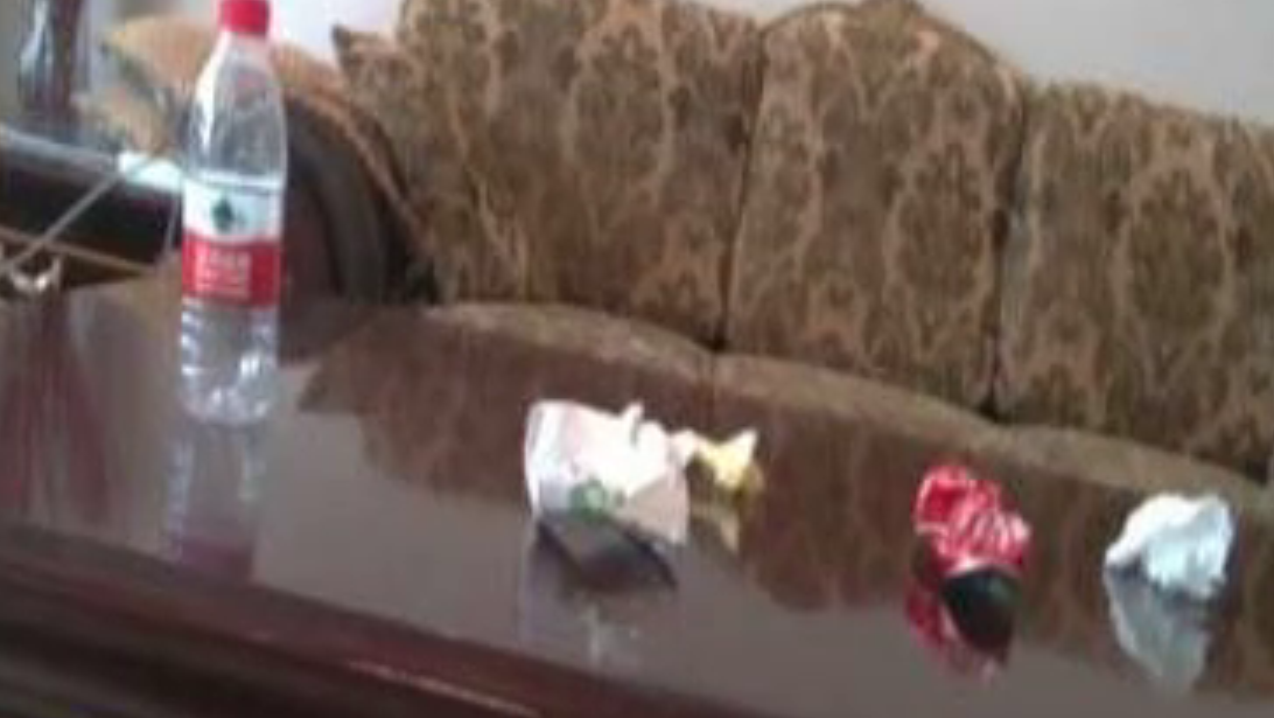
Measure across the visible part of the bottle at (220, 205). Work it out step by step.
Actual size: about 6.3 cm
Edge pixels: (182, 204), (280, 208)
Apparent size = sqrt((280 - 182)^2 + (208 - 204)^2) = 98 px
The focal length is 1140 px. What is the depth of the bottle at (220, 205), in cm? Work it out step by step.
Depth = focal length * actual size / apparent size = 1140 * 6.3 / 98 = 73.3 cm
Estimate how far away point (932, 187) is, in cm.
224.6
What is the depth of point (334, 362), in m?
0.976
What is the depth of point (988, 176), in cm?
224.9
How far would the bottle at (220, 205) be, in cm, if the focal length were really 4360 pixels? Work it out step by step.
Depth = focal length * actual size / apparent size = 4360 * 6.3 / 98 = 280.3 cm
